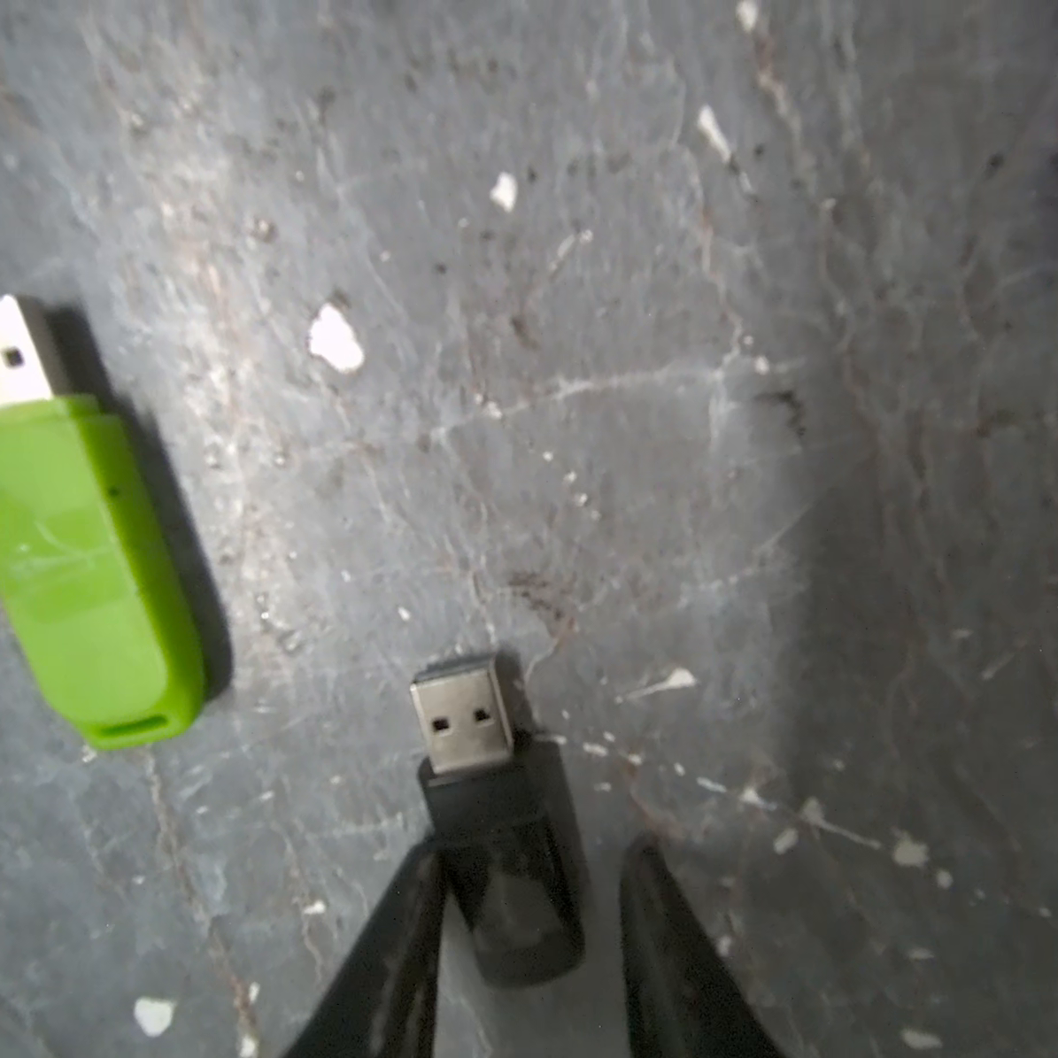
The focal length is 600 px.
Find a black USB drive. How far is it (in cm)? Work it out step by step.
Pixel: (492, 831)
Opposite edges: (443, 664), (539, 982)
Size in the image = sqrt((539 - 443)^2 + (982 - 664)^2) = 332 px
Actual size: about 5.1 cm
Distance from the camera = focal length * actual size / size in the image = 600 * 5.1 / 332 = 9.2 cm
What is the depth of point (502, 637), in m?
0.089
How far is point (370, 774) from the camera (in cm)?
9.4
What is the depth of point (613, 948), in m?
0.102
